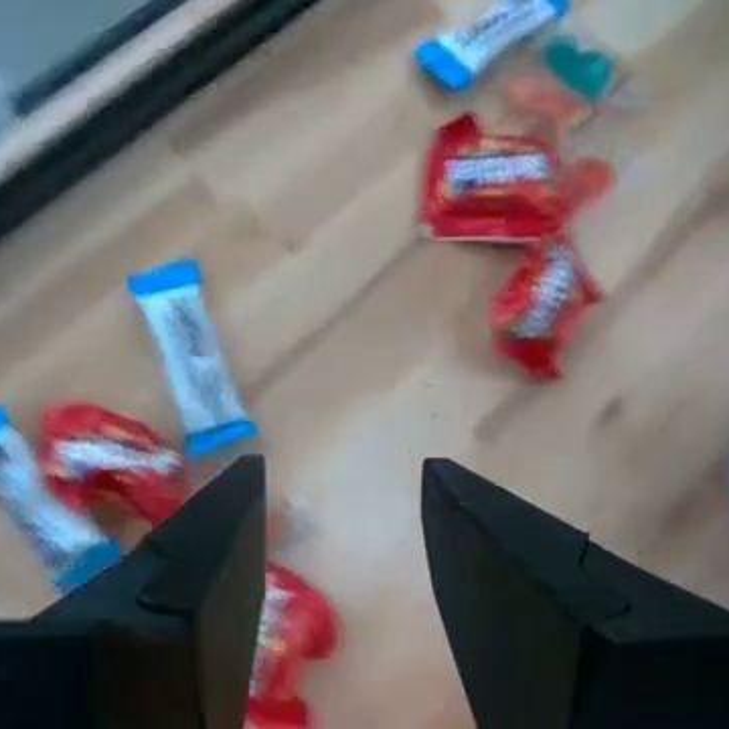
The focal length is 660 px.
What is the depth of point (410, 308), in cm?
34.9
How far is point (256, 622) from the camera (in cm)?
9.1
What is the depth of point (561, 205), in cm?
35.4
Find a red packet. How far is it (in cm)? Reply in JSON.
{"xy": [545, 300], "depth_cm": 33.0}
